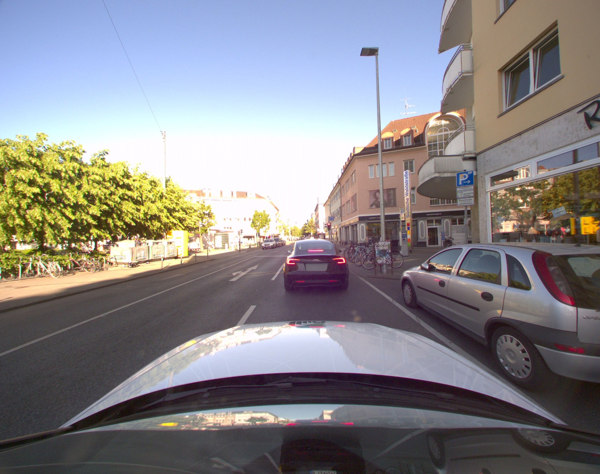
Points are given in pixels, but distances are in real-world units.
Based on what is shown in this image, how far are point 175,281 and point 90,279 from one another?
4347mm

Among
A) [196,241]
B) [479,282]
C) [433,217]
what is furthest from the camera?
[196,241]

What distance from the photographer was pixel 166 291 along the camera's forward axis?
22.5 ft

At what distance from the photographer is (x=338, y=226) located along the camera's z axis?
4365 centimetres

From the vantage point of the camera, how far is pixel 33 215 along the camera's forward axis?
982 centimetres

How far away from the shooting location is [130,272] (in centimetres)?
1196

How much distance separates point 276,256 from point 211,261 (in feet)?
16.6

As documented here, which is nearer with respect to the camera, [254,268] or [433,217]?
[254,268]

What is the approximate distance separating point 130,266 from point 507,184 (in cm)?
1876

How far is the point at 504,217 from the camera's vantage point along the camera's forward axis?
27.0ft

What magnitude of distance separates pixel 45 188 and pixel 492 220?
19062mm

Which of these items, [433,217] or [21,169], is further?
[433,217]

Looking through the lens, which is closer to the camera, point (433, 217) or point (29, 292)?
point (29, 292)

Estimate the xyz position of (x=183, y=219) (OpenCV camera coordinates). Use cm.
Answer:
(-1140, -151, 2124)

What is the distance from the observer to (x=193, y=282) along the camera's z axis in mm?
8354

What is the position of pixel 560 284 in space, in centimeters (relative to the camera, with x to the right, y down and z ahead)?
(236, 45, 207)

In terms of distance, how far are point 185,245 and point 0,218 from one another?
1101cm

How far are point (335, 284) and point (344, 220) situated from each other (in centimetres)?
3221

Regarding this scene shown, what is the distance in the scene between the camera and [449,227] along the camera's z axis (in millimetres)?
23893

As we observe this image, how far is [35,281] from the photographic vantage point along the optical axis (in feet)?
31.1

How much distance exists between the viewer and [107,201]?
1335 cm

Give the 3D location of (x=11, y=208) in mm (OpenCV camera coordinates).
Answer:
(-12148, -1101, 9326)

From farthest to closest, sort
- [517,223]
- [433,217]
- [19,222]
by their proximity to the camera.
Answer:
[433,217], [19,222], [517,223]
